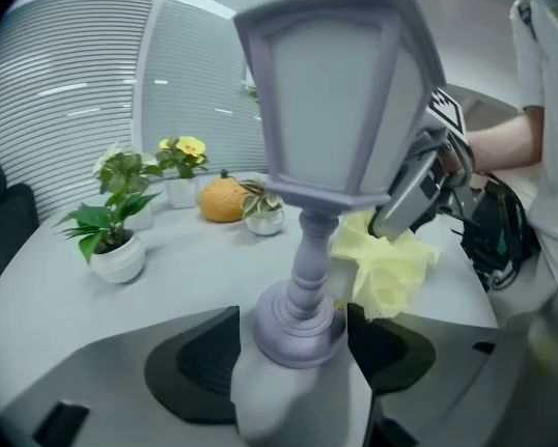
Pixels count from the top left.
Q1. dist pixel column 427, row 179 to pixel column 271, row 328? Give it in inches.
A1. They're about 7 in apart.

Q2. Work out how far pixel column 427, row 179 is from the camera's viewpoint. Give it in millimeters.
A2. That's 99 mm.

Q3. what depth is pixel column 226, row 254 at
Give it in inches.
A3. Estimated at 8 in.

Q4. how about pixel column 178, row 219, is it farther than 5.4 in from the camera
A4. Yes

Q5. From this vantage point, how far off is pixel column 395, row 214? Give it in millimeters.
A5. Looks like 110 mm.

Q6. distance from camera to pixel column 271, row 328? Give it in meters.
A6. Its depth is about 0.09 m.

